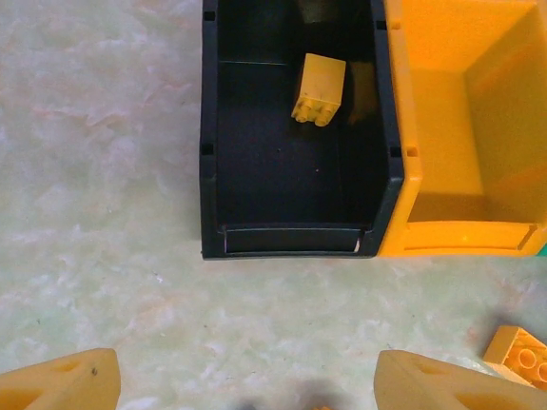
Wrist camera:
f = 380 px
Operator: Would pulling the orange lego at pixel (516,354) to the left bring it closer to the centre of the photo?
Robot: yes
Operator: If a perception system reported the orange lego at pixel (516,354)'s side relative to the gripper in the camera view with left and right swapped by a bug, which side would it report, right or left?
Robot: left
